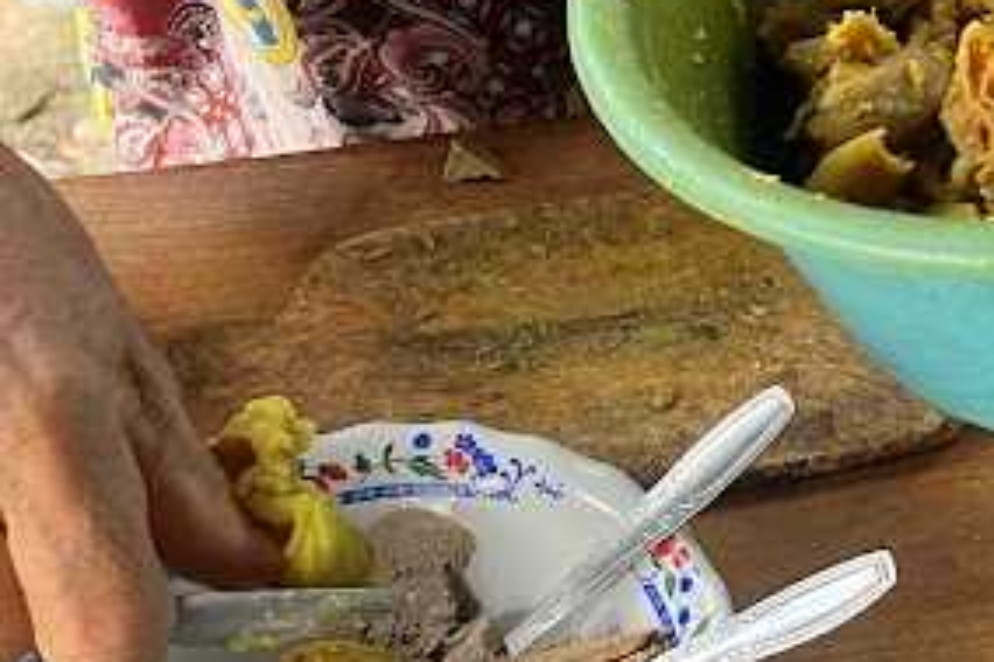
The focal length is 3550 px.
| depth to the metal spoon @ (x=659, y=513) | 87.7 centimeters |
